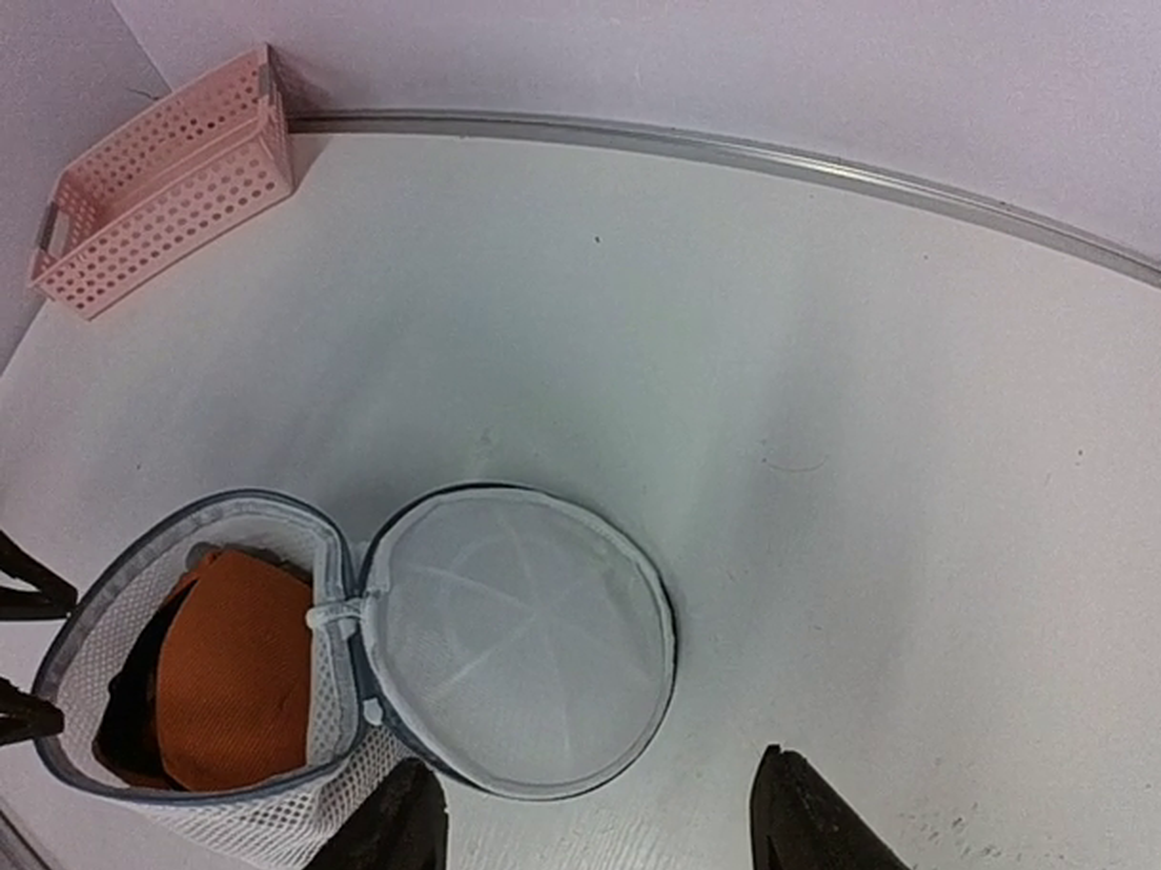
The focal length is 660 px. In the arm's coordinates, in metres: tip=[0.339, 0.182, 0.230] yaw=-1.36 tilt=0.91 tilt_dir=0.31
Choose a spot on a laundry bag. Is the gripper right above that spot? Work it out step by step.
Laundry bag: at (498, 643)
Going straight down, the gripper lands at: (665, 763)
Offset right in the image ≈ -0.066 m
Offset up in the image ≈ 0.053 m
Image right, in the arm's axes = (cos(yaw), sin(yaw)) = (cos(-1.36), sin(-1.36)) = (0.209, -0.978)
Image up, in the arm's axes = (-sin(yaw), cos(yaw)) = (0.978, 0.209)
Move = offset right · image right + offset up · image up = -0.066 · (0.209, -0.978) + 0.053 · (0.978, 0.209) = (0.038, 0.076) m
Target = tip + move = (0.339, 0.182) + (0.038, 0.076) = (0.377, 0.258) m
Distance to move = √(0.038² + 0.076²) = 0.085 m
Lined up (within 0.02 m)? 0.085 ≥ 0.02, so no
